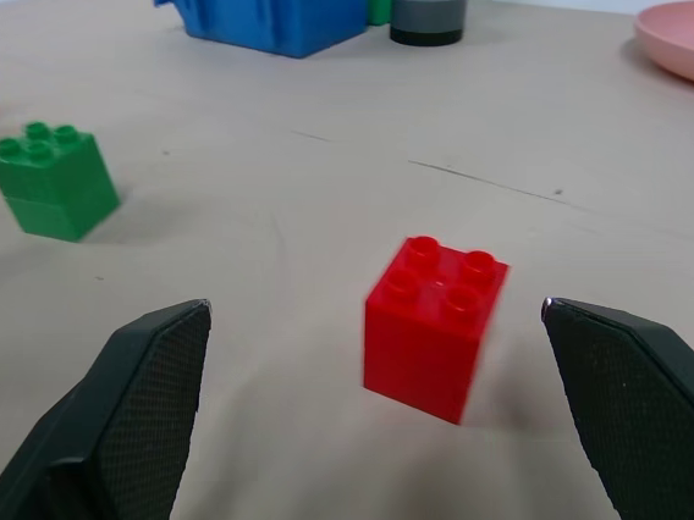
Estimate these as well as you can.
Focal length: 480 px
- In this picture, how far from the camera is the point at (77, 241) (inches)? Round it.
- Roughly 8 inches from the viewpoint.
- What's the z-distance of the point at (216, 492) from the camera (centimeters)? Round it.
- I'd say 12 centimeters.
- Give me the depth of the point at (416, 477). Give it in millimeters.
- Estimated at 119 millimeters.
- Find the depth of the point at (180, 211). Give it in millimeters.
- About 218 millimeters.
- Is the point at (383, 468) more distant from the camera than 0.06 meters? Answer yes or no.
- yes
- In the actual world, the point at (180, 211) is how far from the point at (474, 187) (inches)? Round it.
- I get 5 inches.
